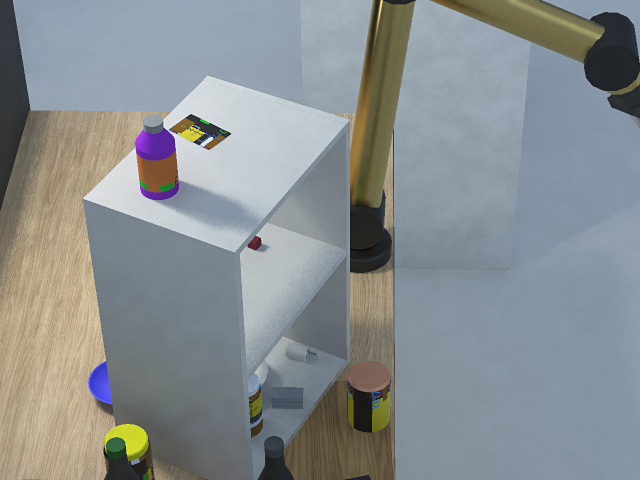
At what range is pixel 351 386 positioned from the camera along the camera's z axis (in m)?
2.688

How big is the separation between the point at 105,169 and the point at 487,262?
1.243 m

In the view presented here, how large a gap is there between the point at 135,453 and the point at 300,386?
0.386m

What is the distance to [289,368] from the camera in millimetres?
2848

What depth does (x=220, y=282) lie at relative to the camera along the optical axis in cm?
234.1

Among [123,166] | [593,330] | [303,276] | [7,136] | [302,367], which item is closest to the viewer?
[123,166]

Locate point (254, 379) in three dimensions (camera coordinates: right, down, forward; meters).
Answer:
(-0.110, 0.235, 2.666)

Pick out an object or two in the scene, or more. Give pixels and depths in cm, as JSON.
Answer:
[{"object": "card", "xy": [200, 131], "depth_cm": 250.3}, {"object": "charger", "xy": [299, 352], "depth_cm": 284.8}]

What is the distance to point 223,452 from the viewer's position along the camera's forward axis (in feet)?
8.534

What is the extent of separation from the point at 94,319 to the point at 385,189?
2.207 ft

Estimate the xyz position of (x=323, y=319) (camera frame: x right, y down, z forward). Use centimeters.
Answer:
(0.6, 14.2, 282.5)

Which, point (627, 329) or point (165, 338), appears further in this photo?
point (627, 329)

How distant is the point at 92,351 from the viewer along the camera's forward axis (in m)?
2.908

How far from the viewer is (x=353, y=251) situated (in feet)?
10.022

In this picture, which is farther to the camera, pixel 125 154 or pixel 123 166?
pixel 125 154

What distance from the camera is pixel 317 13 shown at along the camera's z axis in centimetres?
367.0

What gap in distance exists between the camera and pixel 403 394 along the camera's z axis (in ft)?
12.591

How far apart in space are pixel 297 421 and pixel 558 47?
78.4 cm
